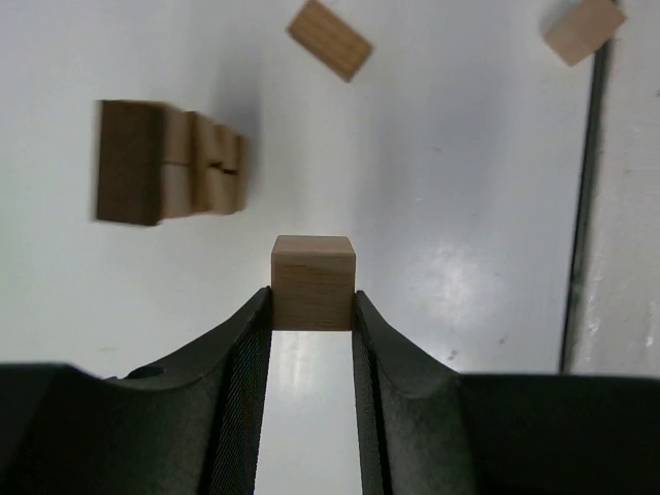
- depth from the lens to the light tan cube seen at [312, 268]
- approximately 5.7in
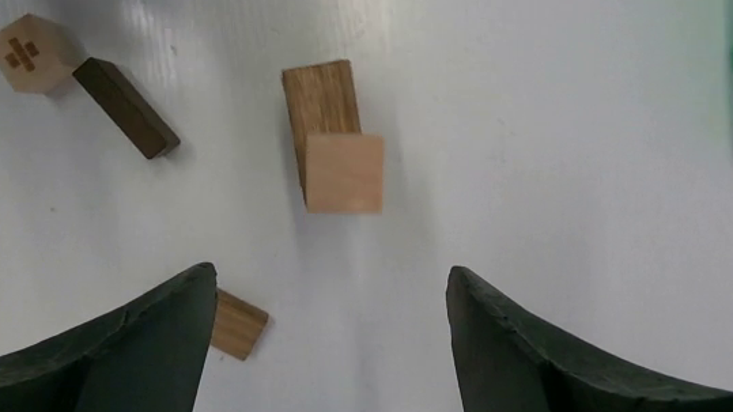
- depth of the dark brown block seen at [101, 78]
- approximately 10.9in
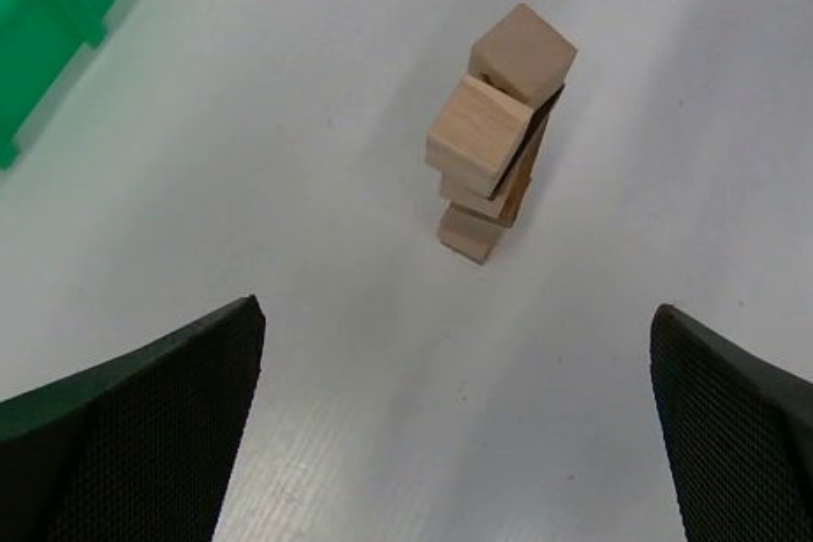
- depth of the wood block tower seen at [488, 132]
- approximately 10.0in
